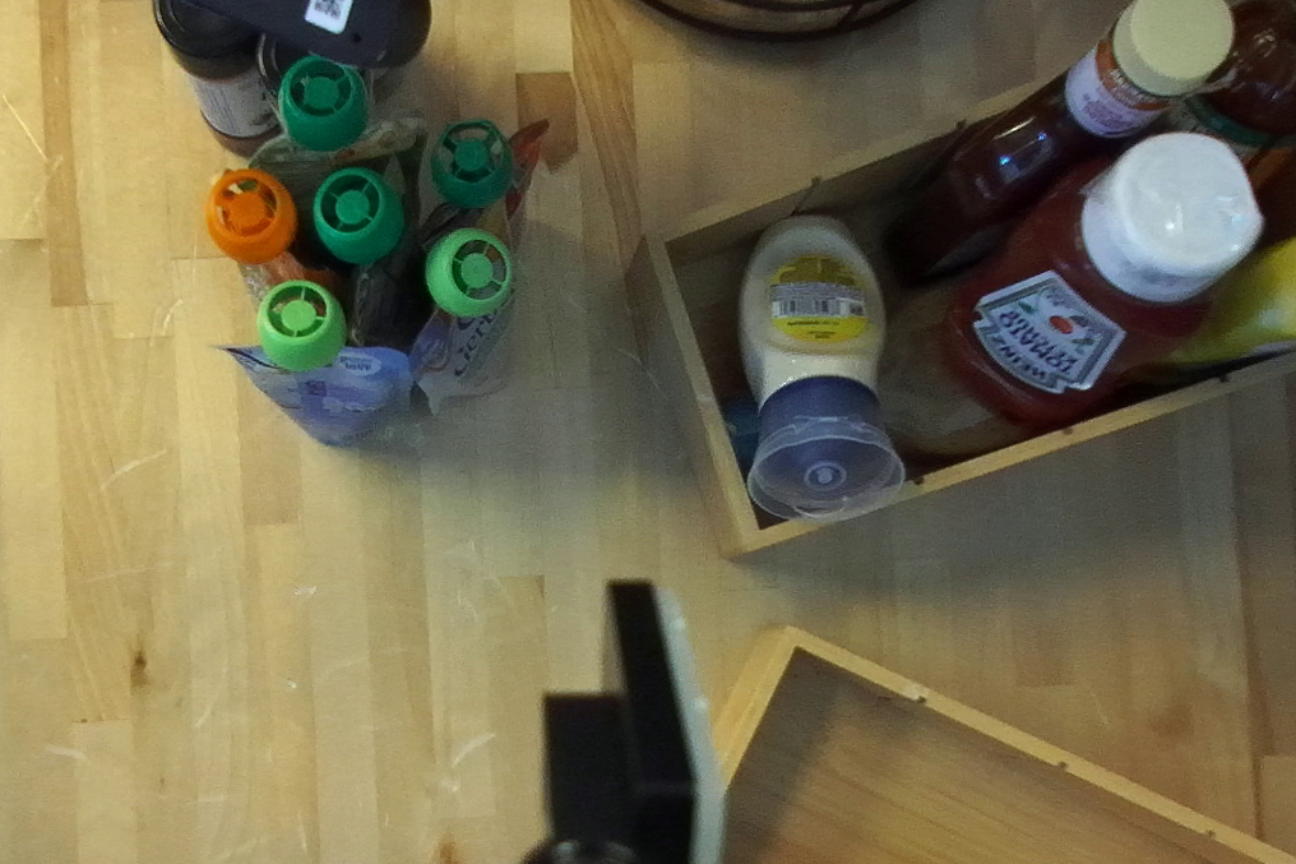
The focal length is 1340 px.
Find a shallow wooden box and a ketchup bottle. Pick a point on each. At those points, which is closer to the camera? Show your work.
Shallow wooden box: pixel (692, 259), depth ≈ 61.3 cm
Ketchup bottle: pixel (1083, 303), depth ≈ 49.4 cm
Comparison: 49.4 < 61.3
Answer: ketchup bottle
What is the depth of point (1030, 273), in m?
0.512
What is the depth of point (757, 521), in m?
0.576
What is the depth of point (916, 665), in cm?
64.3
